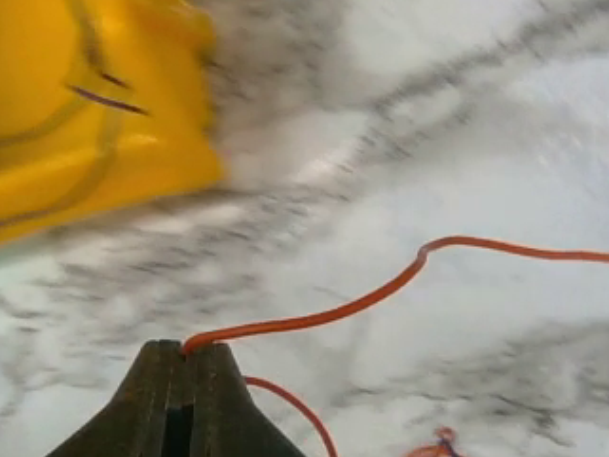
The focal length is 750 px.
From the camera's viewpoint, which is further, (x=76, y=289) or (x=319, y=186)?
(x=76, y=289)

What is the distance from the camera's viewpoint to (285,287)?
0.930 feet

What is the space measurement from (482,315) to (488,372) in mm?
20

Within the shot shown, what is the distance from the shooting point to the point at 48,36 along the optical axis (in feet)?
0.95

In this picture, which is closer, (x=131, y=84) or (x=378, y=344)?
(x=131, y=84)

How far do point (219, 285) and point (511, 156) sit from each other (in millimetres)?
116

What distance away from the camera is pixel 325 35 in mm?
278

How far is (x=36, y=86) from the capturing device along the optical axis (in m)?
0.29

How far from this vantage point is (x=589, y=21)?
25.8cm

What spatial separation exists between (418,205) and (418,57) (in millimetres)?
52

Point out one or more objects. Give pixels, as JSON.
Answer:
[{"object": "thin orange wire", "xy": [501, 251]}]

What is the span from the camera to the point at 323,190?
0.916 feet

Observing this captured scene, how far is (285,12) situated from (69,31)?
0.09 m

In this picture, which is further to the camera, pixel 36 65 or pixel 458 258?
pixel 36 65

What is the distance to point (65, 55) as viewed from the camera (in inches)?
11.35

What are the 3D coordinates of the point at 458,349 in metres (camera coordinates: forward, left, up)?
(0.269, -0.054, -0.043)

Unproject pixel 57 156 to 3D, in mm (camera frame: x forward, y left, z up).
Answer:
(244, 83, 24)

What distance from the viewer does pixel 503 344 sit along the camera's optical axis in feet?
0.87
